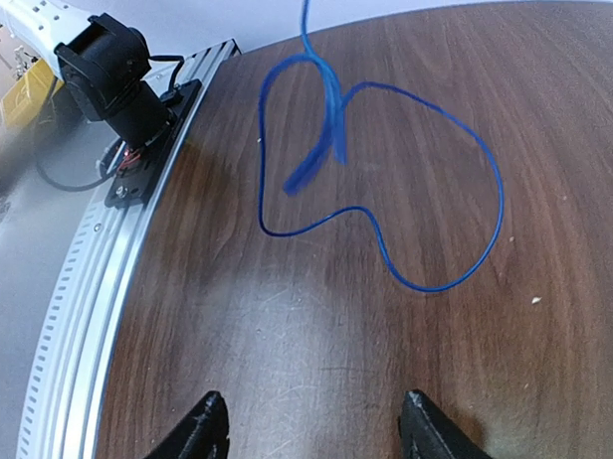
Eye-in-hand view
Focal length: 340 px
Am I right that the spot at [147, 157] is closer to the camera than the spot at [181, 9], or not?
Yes.
So how far away from us is the spot at [500, 258] in this picture? Tell me briefly.
The camera depth at the spot at [500, 258] is 16.5cm.
Straight-line distance, the spot at [500, 258] to the spot at [552, 391]? Answer in a sentence.
As the crow flies, the spot at [500, 258] to the spot at [552, 391] is 7.8cm.
I want the one farther from the camera, the spot at [552, 391] or the spot at [235, 108]. Answer in a sentence.
Comparing the spot at [552, 391] with the spot at [235, 108], the object at greater depth is the spot at [235, 108].
Can you tell how far the spot at [128, 308] is from the camera? Answer in a sentence.
Along the camera's viewing axis, the spot at [128, 308] is 24.1cm out.
The spot at [199, 304] — depth? Answer in a sentence.
The spot at [199, 304] has a depth from the camera of 22.0cm.
